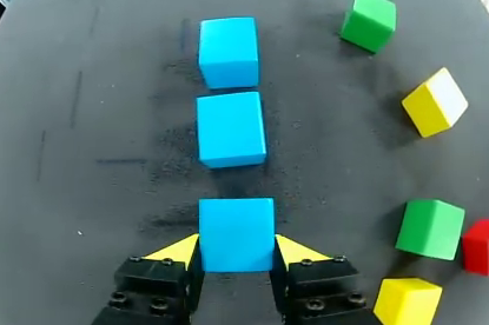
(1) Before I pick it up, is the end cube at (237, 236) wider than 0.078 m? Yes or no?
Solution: No.
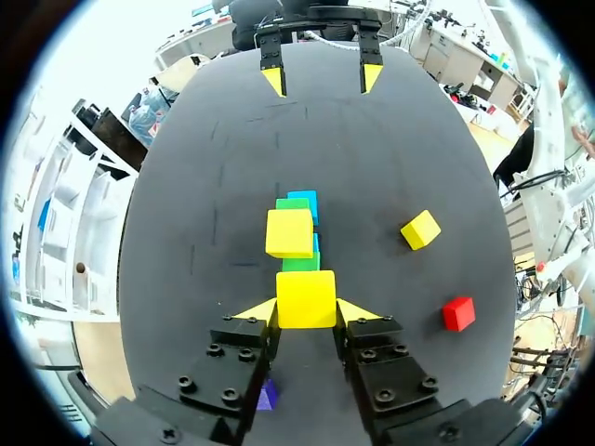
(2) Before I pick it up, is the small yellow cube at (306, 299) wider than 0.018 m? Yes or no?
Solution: Yes.
